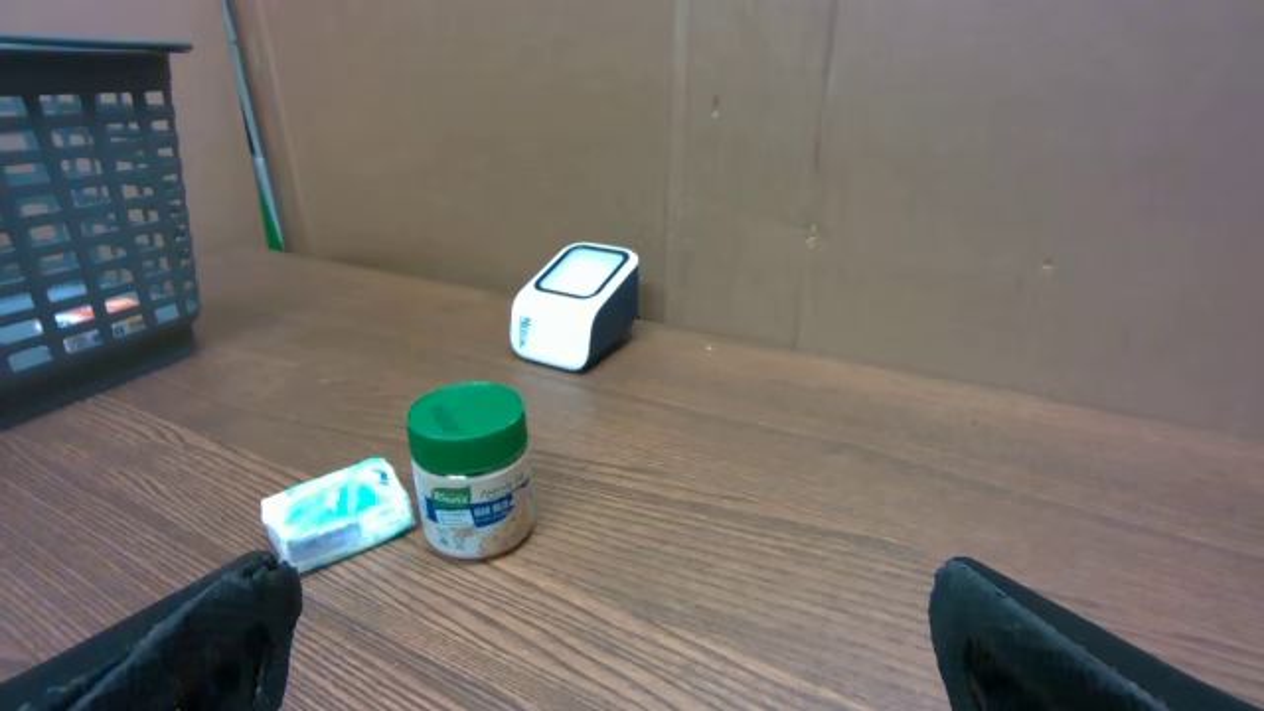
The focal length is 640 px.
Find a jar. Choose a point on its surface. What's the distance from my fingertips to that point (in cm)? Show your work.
Where the fingertips would meet: pixel (625, 588), depth ≈ 9.5 cm
Jar: pixel (467, 417), depth ≈ 35.5 cm
Ahead = object depth - fingertip depth = 35.5 - 9.5 = 26.0 cm
Right of the fingertips ≈ -8.8 cm
Down from the fingertips ≈ 0.1 cm
Total distance = sqrt(ahead^2 + right^2 + down^2) = sqrt(26.0^2 + (-8.8)^2 + 0.1^2) = 27.4 cm
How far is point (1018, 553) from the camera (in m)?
0.375
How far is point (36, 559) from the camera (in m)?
0.369
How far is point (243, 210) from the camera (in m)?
1.046
